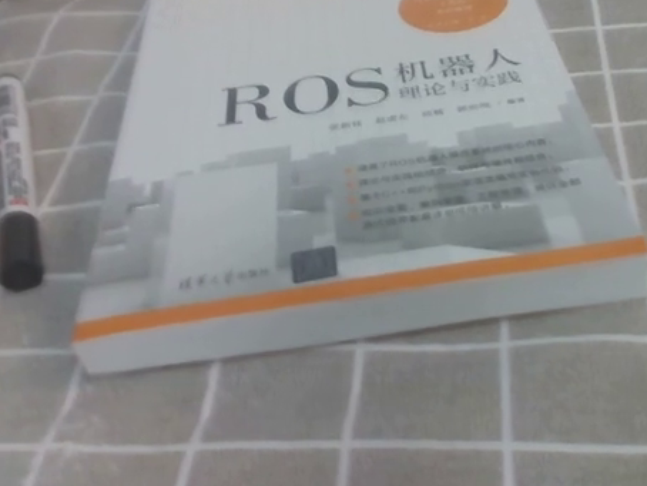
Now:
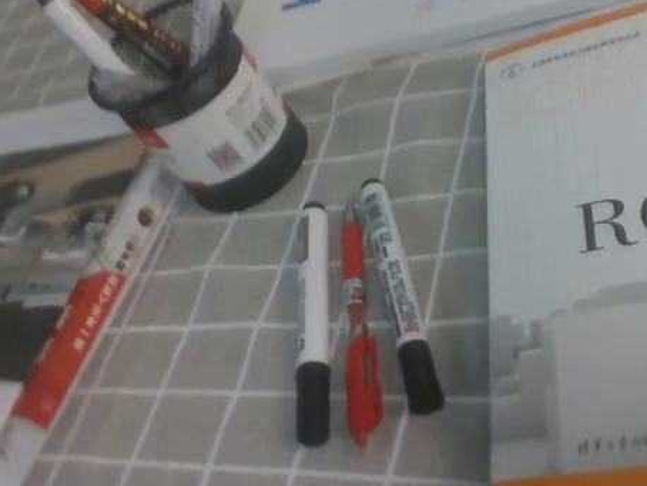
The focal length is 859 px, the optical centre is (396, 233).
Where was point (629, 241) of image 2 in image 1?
[268, 117]
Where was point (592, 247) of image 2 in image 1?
[230, 121]
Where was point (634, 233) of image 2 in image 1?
[275, 110]
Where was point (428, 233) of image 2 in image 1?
[64, 127]
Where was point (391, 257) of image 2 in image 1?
[11, 139]
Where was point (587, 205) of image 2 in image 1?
[233, 89]
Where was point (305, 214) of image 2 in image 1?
out of view
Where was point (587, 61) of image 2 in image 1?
out of view
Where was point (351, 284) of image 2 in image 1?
out of view
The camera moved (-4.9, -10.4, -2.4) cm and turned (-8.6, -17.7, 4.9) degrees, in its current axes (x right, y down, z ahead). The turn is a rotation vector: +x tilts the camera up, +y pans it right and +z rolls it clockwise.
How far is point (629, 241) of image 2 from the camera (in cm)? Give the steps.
Same point in image 1: (268, 117)
Lens distortion: small
With the camera's turn undone = (268, 117) rotated by (8.6, 17.7, -4.9) degrees = (520, -19)
Shift in y = -19 − 241 = -260 px
Pixels from centre = -19 − 233 = -252 px
Depth = (focal length × move down − pixels from centre × move ahead) / shift = (859 × (-10.4) − (-252) × (-2.4)) / (-260) = (-8933.6 − 604.8) / (-260) = -9538.4 / (-260) = 36.7 cm
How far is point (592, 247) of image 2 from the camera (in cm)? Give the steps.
Same point in image 1: (230, 121)
Lens distortion: small
With the camera's turn undone = (230, 121) rotated by (8.6, 17.7, -4.9) degrees = (482, -9)
Shift in y = -9 − 247 = -256 px
Pixels from centre = -9 − 233 = -242 px
Depth = (focal length × move down − pixels from centre × move ahead) / shift = (859 × (-10.4) − (-242) × (-2.4)) / (-256) = (-8933.6 − 580.8) / (-256) = -9514.4 / (-256) = 37.2 cm
